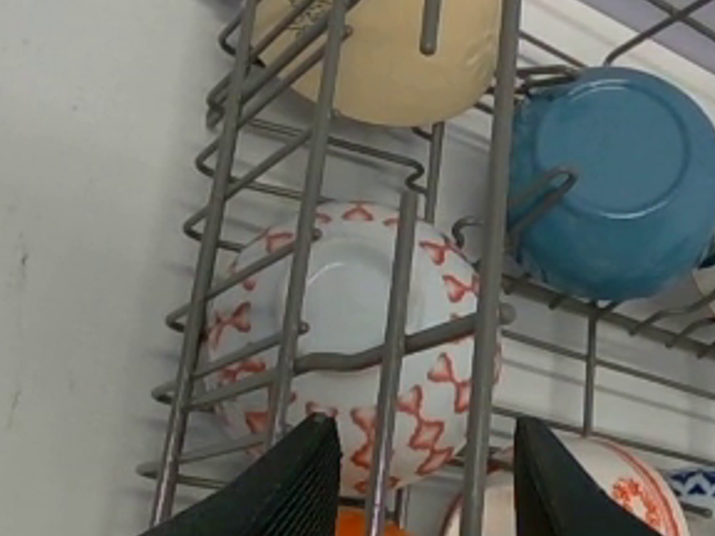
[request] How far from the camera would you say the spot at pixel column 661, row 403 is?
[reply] The camera is 535mm from the spot at pixel column 661, row 403.
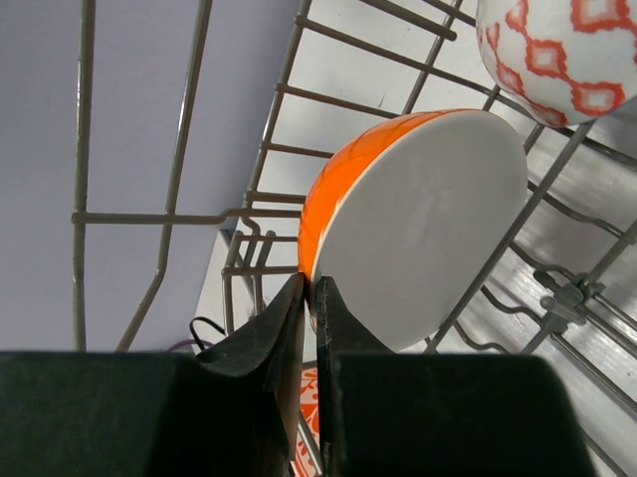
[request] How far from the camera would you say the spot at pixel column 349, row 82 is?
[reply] The camera is 399mm from the spot at pixel column 349, row 82.
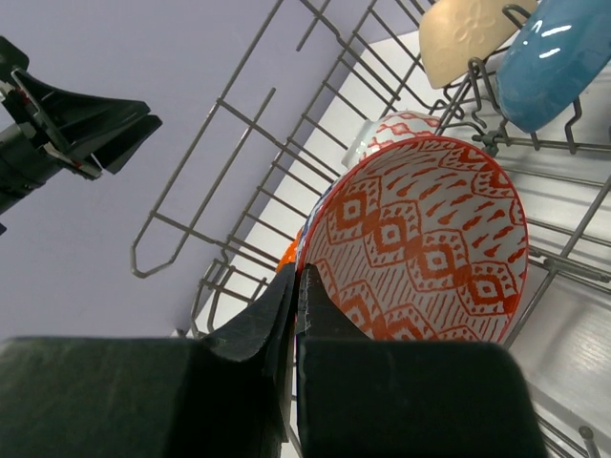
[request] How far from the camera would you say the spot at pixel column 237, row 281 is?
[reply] The camera is 690mm from the spot at pixel column 237, row 281.
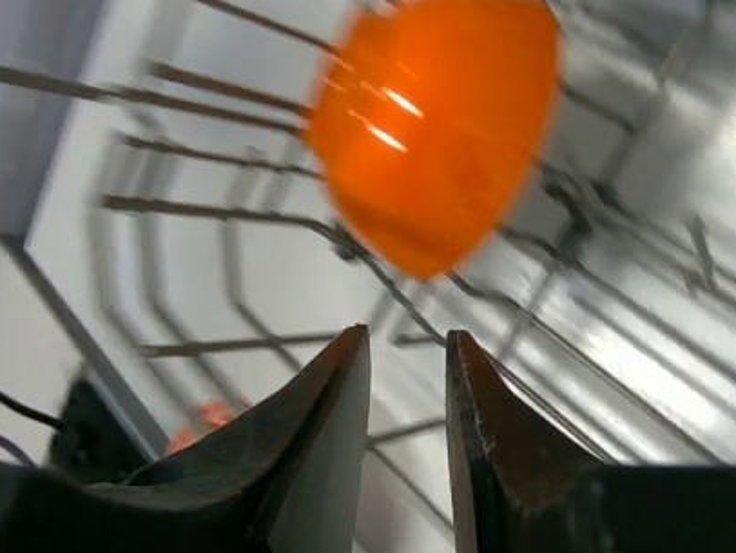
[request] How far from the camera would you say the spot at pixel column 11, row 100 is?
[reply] The camera is 620mm from the spot at pixel column 11, row 100.
